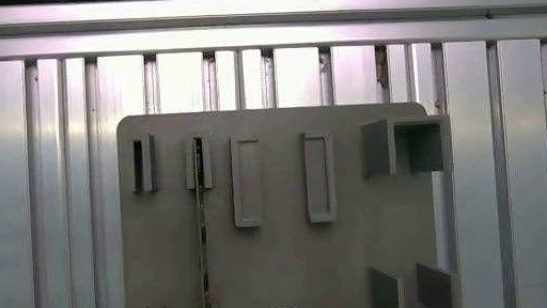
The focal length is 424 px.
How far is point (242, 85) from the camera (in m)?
0.288
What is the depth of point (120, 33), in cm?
28.7
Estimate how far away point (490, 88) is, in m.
0.296
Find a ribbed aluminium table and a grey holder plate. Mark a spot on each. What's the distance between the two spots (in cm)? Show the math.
Ribbed aluminium table: pixel (5, 224), depth ≈ 27.8 cm
Grey holder plate: pixel (282, 265), depth ≈ 27.6 cm
Gap across the image ≈ 18.5 cm
Depth gap = 27.8 - 27.6 = 0.2 cm
Total distance = sqrt(gap across the image^2 + depth gap^2) = sqrt(18.5^2 + 0.2^2) = 18.5 cm
